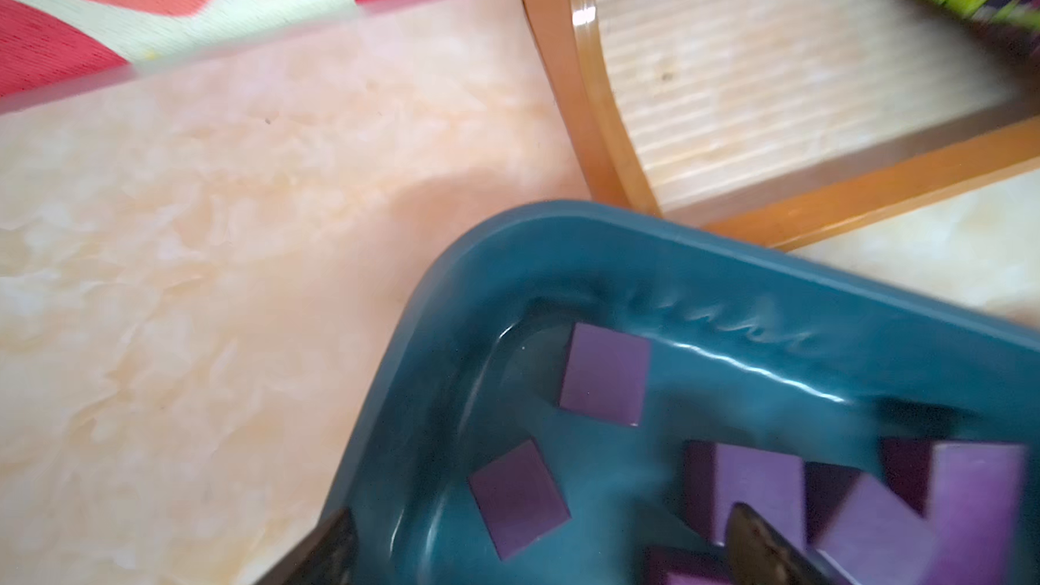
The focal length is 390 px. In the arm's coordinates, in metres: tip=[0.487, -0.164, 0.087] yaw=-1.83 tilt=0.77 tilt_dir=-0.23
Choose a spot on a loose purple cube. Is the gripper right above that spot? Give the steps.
Loose purple cube: at (520, 497)
Spot straight below the gripper: (541, 491)
Error right in the picture ≈ -0.008 m
Error up in the picture ≈ -0.002 m
Picture right, in the arm's axes = (cos(yaw), sin(yaw)) = (cos(-1.83), sin(-1.83)) = (-0.256, -0.967)
Picture up, in the arm's axes = (-sin(yaw), cos(yaw)) = (0.967, -0.256)
Move = error right × picture right + error up × picture up = -0.008 × (-0.256, -0.967) + (-0.002) × (0.967, -0.256) = (0.000, 0.008) m
New position = tip + move = (0.487, -0.164) + (0.000, 0.008) = (0.487, -0.156) m
Distance to move = √(0.000² + 0.008²) = 0.008 m
Lined up (within 0.02 m)? 0.008 < 0.02, so yes
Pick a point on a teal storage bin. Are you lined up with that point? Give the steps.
Teal storage bin: at (445, 337)
Spot straight below the gripper: (541, 491)
Error right in the picture ≈ -0.031 m
Error up in the picture ≈ 0.049 m
Picture right, in the arm's axes = (cos(yaw), sin(yaw)) = (cos(-1.83), sin(-1.83)) = (-0.256, -0.967)
Picture up, in the arm's axes = (-sin(yaw), cos(yaw)) = (0.967, -0.256)
Move = error right × picture right + error up × picture up = -0.031 × (-0.256, -0.967) + 0.049 × (0.967, -0.256) = (0.055, 0.017) m
New position = tip + move = (0.487, -0.164) + (0.055, 0.017) = (0.542, -0.147) m
Distance to move = √(0.055² + 0.017²) = 0.058 m
Lined up (within 0.02 m)? 0.058 ≥ 0.02, so no
